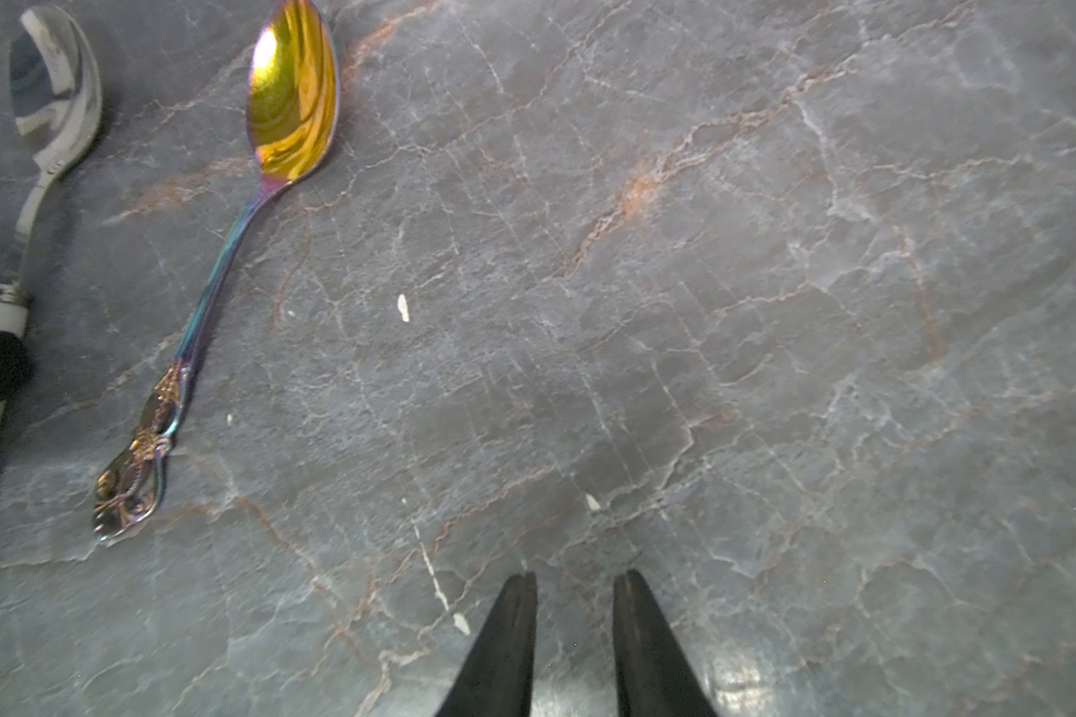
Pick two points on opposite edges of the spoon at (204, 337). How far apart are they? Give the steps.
Physical size ≈ 15.9 cm
Edge pixels: (136, 524), (321, 18)
Size in the image = √((321 − 136)² + (524 − 18)²) = 539 px
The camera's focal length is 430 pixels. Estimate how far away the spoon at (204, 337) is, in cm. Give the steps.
Depth = focal length × physical size ÷ size in the image = 430 × 15.9 ÷ 539 = 12.7 cm
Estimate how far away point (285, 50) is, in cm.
13.5
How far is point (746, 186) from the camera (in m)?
0.141
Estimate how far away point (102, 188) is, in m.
0.150
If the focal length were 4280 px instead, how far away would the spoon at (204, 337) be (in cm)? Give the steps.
Depth = focal length × physical size ÷ size in the image = 4280 × 15.9 ÷ 539 = 126.3 cm
